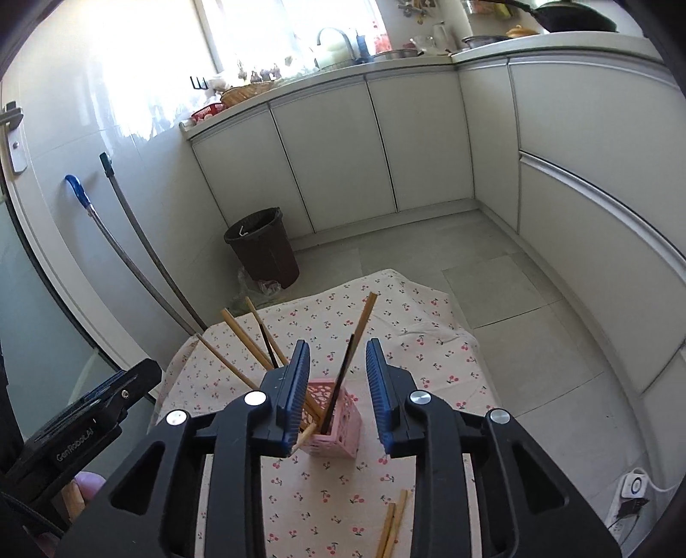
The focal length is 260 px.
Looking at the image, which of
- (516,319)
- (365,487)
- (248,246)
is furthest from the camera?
(248,246)

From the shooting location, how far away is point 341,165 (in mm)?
1045

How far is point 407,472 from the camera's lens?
0.260 m

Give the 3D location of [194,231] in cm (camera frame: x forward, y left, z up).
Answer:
(93.3, 57.3, 20.7)

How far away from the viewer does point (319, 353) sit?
44.7 centimetres

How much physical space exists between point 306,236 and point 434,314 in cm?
88.6

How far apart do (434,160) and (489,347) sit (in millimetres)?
820

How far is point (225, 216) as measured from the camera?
45.97 inches

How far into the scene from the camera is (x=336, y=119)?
92.0 centimetres

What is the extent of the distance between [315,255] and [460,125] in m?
0.916

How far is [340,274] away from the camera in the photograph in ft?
3.569

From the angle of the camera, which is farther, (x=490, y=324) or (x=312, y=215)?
(x=312, y=215)

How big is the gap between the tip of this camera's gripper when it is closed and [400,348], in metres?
0.302

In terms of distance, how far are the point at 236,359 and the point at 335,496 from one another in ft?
1.081

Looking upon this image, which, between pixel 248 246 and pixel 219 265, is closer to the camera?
pixel 248 246

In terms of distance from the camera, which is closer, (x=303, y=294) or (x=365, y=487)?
(x=365, y=487)

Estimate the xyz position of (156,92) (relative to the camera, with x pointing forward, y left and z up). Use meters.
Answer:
(0.675, 0.755, 0.795)

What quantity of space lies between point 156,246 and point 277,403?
0.867 metres

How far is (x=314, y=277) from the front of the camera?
1129 millimetres

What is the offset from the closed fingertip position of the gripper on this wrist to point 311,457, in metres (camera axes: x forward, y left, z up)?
(0.180, 0.039, -0.203)

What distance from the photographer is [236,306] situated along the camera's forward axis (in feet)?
3.424

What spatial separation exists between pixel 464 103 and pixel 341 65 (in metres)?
0.692

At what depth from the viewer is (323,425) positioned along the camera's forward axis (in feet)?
0.898

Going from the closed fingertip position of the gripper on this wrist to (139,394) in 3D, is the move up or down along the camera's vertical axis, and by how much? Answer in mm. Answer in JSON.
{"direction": "down", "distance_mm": 33}

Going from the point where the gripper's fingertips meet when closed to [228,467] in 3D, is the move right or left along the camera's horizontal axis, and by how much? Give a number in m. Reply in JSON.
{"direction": "left", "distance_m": 0.028}

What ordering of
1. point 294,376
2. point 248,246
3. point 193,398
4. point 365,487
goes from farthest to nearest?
1. point 248,246
2. point 193,398
3. point 365,487
4. point 294,376

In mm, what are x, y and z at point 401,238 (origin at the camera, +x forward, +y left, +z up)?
(1174, -290, 208)
